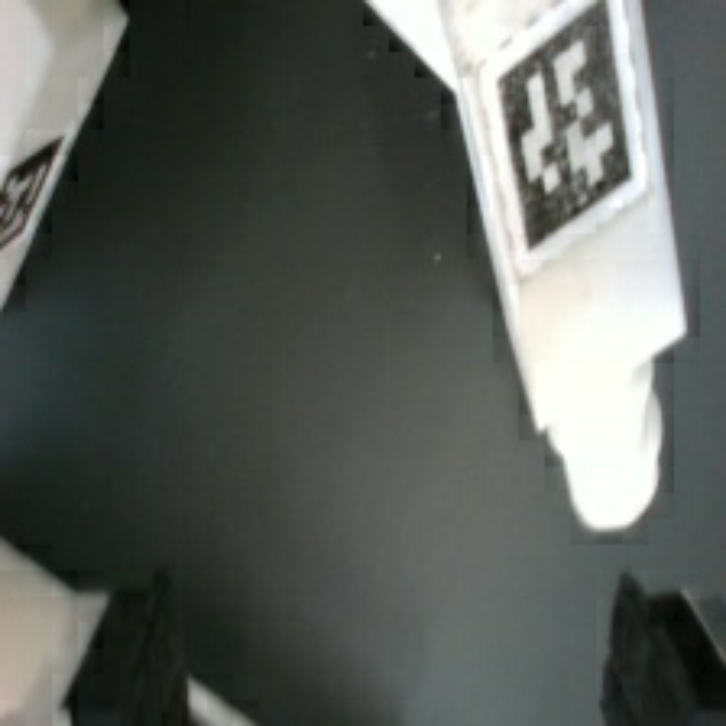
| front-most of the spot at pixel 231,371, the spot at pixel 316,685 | The spot at pixel 231,371 |
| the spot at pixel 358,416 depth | 0.144 m |
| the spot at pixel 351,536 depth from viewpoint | 0.155 m |
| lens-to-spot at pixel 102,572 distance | 0.160 m |
